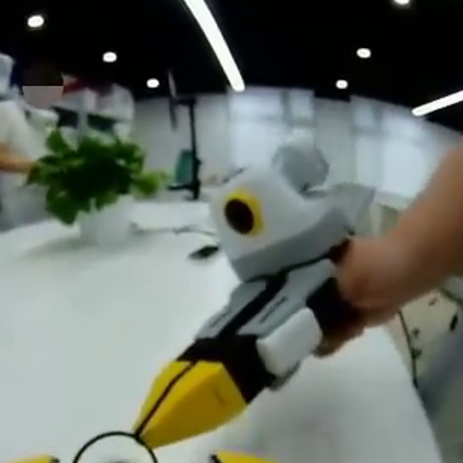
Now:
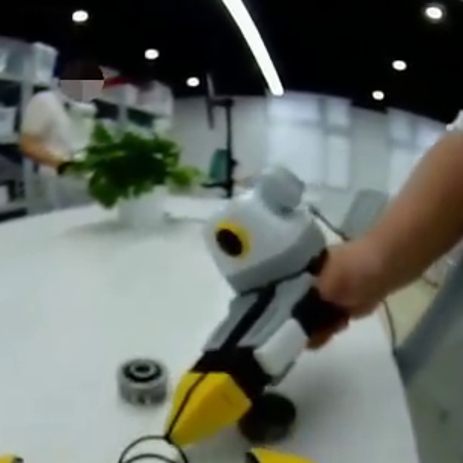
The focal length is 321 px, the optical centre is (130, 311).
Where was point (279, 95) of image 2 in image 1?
[241, 91]
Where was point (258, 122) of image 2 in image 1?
[220, 120]
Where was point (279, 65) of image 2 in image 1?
[240, 60]
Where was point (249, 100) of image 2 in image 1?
[211, 97]
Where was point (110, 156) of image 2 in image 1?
[68, 166]
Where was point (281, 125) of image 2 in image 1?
[243, 121]
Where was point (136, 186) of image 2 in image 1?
[98, 197]
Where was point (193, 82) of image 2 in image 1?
[153, 83]
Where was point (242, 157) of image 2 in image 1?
[206, 156]
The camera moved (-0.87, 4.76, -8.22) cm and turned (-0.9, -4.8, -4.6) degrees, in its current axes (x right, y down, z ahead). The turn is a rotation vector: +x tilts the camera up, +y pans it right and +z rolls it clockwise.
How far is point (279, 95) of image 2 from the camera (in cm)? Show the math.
Same point in image 1: (241, 91)
Lens distortion: too large to triangulate
Depth ~ 399.7 cm
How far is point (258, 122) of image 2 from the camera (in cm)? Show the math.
Same point in image 1: (220, 120)
Lens distortion: too large to triangulate
Depth ~ 437.5 cm
